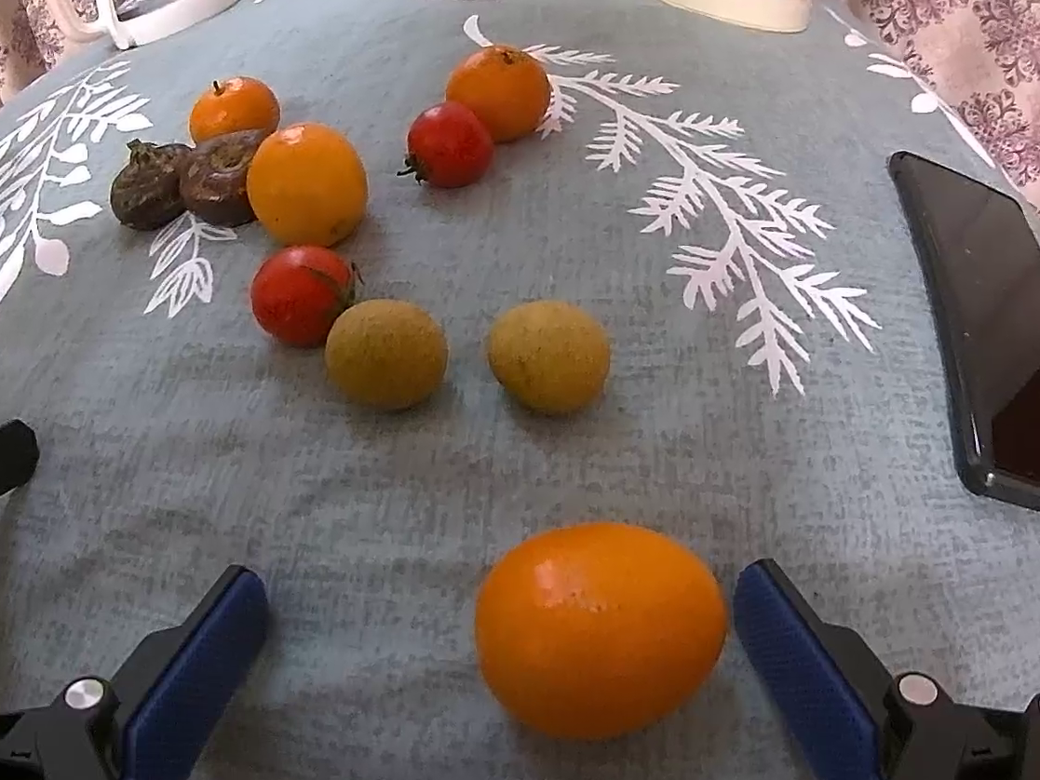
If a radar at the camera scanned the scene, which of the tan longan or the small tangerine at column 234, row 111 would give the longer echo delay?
the small tangerine
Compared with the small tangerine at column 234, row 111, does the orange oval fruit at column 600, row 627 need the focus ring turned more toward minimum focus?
yes
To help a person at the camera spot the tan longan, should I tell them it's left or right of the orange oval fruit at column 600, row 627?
left
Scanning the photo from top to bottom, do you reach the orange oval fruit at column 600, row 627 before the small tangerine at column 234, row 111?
no
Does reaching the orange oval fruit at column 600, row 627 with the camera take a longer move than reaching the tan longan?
no
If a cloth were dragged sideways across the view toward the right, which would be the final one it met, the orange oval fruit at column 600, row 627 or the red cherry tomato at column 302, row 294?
the orange oval fruit
